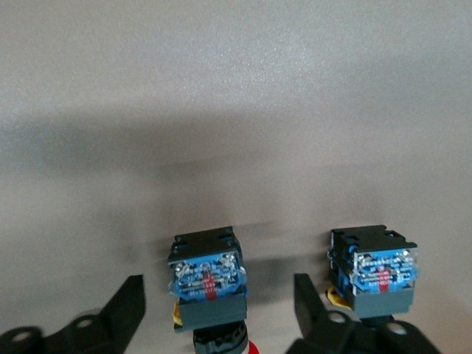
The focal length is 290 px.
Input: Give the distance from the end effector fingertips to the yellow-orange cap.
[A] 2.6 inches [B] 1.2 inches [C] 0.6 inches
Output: A
